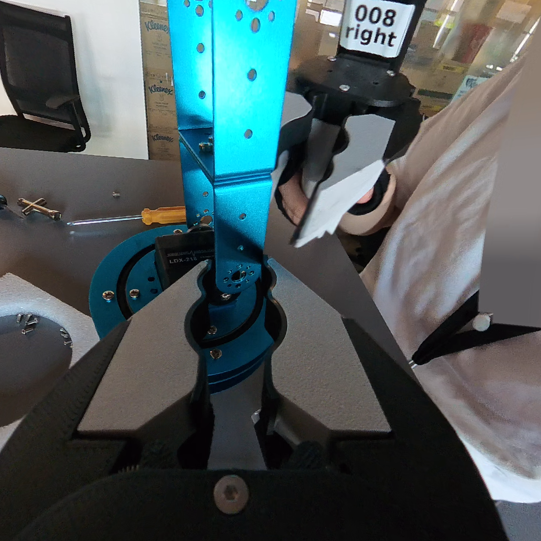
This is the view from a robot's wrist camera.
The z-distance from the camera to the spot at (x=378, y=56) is 8 inches.
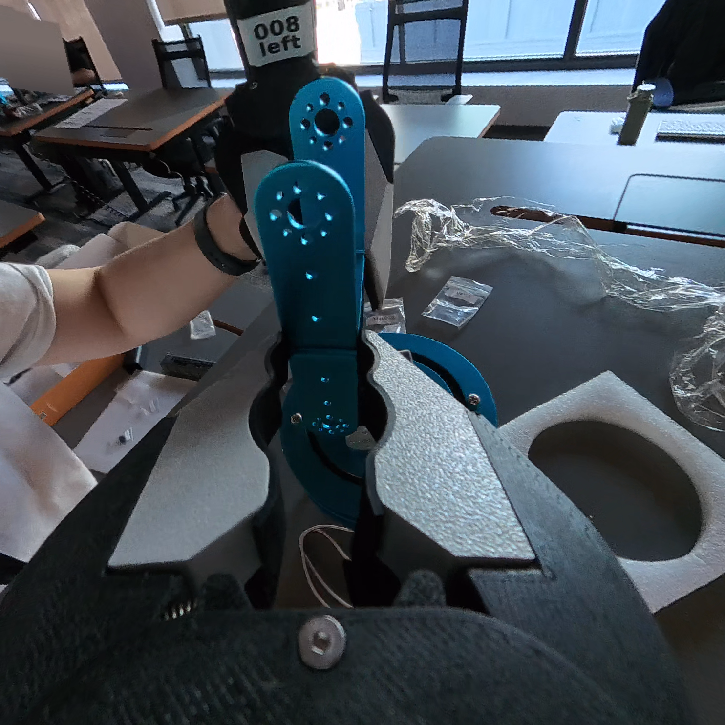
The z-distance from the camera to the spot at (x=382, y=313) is 15 inches.
